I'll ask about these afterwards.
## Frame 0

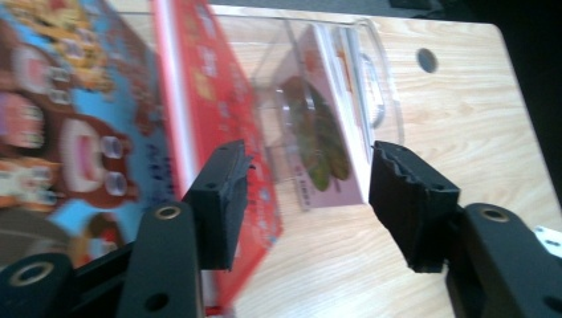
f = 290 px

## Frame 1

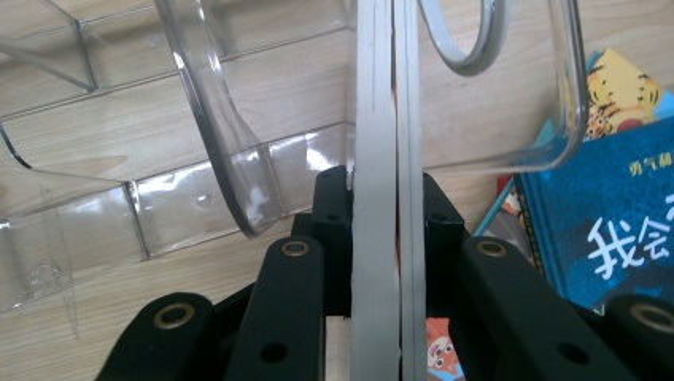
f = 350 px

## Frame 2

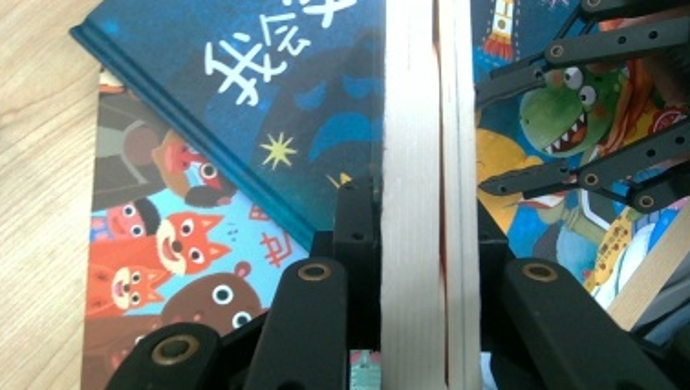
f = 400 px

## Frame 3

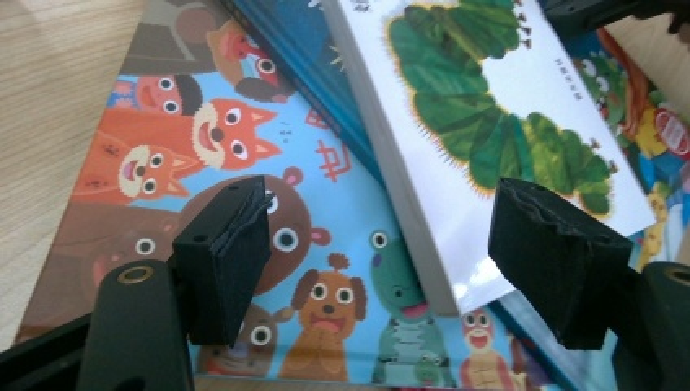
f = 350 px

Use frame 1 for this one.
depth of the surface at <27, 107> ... 19.8cm
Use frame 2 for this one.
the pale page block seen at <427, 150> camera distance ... 7.7cm
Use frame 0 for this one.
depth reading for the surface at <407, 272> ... 41.6cm
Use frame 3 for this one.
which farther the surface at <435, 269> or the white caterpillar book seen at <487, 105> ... the white caterpillar book seen at <487, 105>
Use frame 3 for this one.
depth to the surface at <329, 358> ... 12.2cm
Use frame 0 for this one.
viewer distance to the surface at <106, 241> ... 12.3cm
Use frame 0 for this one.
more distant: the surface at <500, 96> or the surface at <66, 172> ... the surface at <500, 96>
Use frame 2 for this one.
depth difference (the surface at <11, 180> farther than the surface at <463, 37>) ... 11.9cm
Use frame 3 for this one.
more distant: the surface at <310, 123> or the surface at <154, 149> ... the surface at <310, 123>
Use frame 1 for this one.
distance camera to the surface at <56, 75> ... 18.4cm
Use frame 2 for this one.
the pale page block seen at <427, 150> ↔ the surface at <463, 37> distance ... 2.5cm
